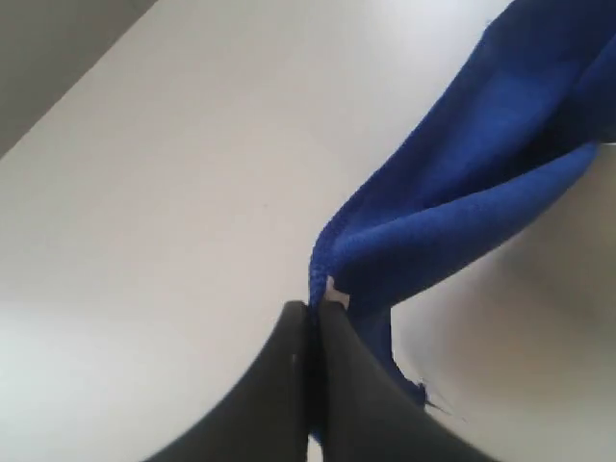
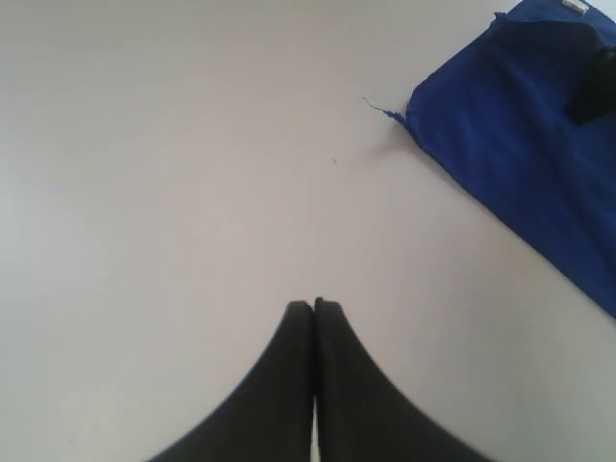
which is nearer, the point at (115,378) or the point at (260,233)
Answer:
The point at (115,378)
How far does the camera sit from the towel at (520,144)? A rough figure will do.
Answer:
43 centimeters
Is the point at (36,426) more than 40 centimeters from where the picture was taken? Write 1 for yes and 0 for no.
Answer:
0
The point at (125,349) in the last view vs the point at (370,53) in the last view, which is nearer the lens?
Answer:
The point at (125,349) in the last view
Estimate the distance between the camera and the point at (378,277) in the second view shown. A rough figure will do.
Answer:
37 centimeters
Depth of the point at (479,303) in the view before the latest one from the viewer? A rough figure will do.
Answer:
40 centimeters
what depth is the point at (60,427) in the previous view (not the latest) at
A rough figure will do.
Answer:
48 centimeters
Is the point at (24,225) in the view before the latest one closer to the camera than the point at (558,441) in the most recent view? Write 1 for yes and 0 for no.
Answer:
0
